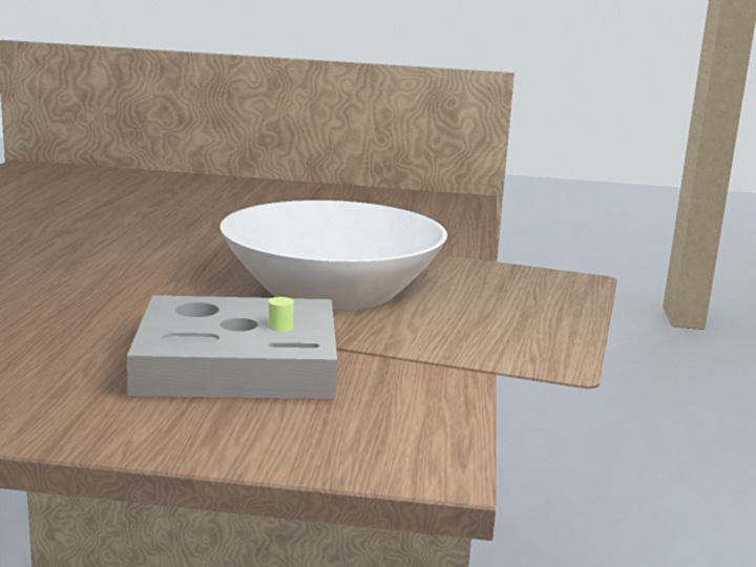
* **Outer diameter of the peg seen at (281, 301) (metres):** 0.021
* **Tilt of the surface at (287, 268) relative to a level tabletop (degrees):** 59
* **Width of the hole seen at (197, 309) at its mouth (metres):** 0.039
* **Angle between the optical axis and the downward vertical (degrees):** 72
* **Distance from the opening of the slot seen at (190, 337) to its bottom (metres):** 0.003
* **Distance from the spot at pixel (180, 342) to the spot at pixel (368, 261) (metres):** 0.218
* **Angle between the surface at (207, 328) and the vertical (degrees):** 89
